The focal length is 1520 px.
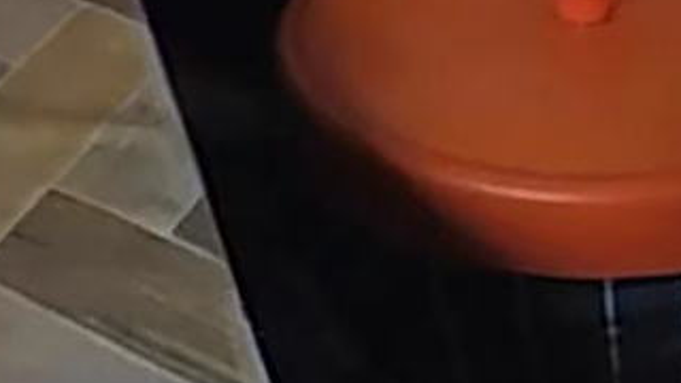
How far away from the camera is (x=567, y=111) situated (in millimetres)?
740

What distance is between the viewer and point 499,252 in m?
0.71

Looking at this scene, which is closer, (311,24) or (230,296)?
(230,296)

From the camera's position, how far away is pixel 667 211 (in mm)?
703

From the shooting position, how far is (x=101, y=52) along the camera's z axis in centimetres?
64.7

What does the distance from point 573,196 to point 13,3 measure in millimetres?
266

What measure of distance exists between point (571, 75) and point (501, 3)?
8.2 cm

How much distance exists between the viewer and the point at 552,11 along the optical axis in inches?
32.03

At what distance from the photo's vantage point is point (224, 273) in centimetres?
53.6

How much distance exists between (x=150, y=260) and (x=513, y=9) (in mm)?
348

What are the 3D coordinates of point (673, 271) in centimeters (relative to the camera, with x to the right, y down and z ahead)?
(15.9, 3.8, 71.5)

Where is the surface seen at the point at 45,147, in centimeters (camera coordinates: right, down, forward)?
(-11.4, -1.7, 60.3)

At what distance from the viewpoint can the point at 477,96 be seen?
2.489 feet

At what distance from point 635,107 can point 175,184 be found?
0.26 metres

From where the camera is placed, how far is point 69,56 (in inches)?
25.40

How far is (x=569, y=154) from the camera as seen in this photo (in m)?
0.71

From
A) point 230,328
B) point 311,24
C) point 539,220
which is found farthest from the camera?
point 311,24

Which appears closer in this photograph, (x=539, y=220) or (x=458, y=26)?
(x=539, y=220)

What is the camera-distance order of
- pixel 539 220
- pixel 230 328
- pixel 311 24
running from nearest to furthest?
pixel 230 328 → pixel 539 220 → pixel 311 24

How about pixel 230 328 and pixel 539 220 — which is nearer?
pixel 230 328

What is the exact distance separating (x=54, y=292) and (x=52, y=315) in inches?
0.50

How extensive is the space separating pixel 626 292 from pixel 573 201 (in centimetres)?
5.3

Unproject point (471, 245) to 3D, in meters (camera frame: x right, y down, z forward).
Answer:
(0.062, 0.026, 0.715)
